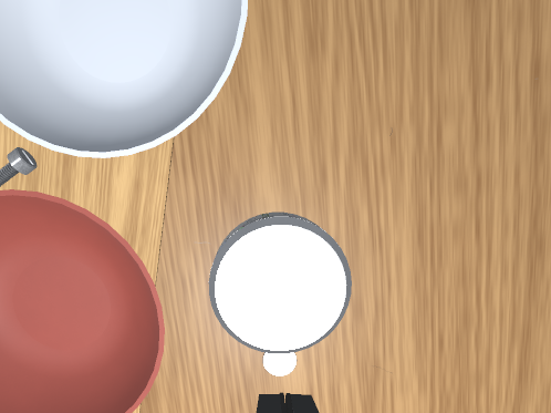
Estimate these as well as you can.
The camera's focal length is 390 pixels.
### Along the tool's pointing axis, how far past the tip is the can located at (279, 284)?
0.099 m

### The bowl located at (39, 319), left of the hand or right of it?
Left

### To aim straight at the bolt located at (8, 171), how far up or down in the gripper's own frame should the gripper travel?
0.079 m up

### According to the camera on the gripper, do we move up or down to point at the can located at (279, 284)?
Up

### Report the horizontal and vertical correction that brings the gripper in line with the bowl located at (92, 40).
0.106 m left / 0.153 m up

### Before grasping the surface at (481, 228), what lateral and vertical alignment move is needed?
0.136 m right / 0.043 m up

